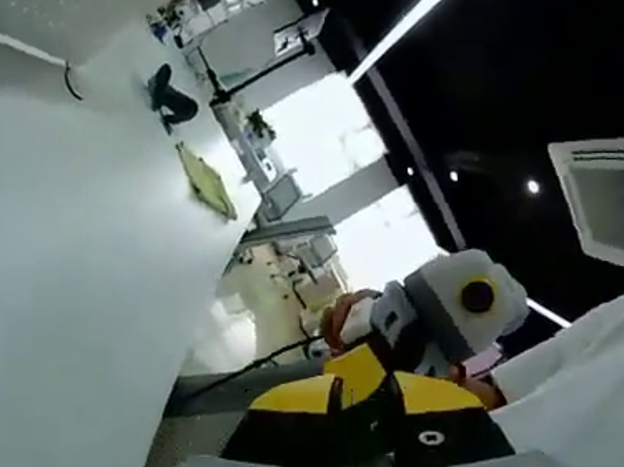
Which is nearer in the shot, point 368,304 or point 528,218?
point 368,304

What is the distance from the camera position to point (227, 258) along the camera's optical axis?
2.541 feet

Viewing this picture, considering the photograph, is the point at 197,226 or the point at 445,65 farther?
the point at 445,65

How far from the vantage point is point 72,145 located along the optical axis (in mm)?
356

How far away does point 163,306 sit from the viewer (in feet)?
1.341

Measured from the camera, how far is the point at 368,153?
228.26 inches

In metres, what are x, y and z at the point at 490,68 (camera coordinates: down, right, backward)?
(-1.506, 1.596, -2.662)

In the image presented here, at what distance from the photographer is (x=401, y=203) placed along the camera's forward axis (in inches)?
226.33

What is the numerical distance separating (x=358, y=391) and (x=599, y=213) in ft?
8.177

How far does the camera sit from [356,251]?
5706 mm

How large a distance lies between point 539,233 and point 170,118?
12.652ft

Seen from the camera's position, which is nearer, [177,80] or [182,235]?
[182,235]

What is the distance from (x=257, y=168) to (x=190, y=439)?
330.5cm

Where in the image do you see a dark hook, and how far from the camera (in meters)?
(72, 83), 0.399 meters

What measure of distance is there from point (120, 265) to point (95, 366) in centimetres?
14.9

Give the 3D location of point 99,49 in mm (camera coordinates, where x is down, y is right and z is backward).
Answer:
(-268, -336, -410)

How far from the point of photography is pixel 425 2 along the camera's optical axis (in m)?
2.297

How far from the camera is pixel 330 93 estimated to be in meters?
5.605

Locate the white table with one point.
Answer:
(2, 303)
